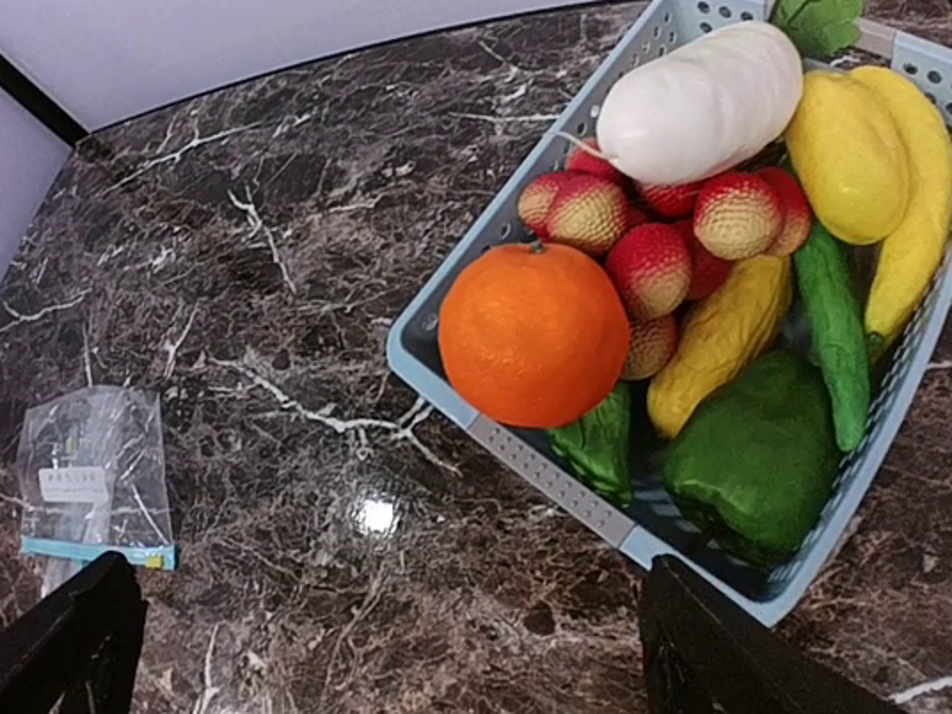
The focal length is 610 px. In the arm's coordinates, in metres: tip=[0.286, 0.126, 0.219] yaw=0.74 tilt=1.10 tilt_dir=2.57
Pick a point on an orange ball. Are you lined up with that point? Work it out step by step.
Orange ball: at (533, 315)
Going straight down, the gripper lands at: (590, 618)
Offset right in the image ~ 0.013 m, ignoring height (the point only appears left of the landing spot because of the viewpoint)
Offset up in the image ~ 0.098 m
Image right, in the arm's axes = (cos(yaw), sin(yaw)) = (cos(0.74), sin(0.74)) = (0.738, 0.674)
Image up, in the arm's axes = (-sin(yaw), cos(yaw)) = (-0.674, 0.738)
Move = offset right * image right + offset up * image up = 0.013 * (0.738, 0.674) + 0.098 * (-0.674, 0.738) = (-0.056, 0.081) m
New position = tip + move = (0.286, 0.126) + (-0.056, 0.081) = (0.230, 0.207) m
Length of the move = sqrt((-0.056)**2 + 0.081**2) = 0.098 m
Lined up (within 0.02 m)? 0.098 >= 0.02, so no
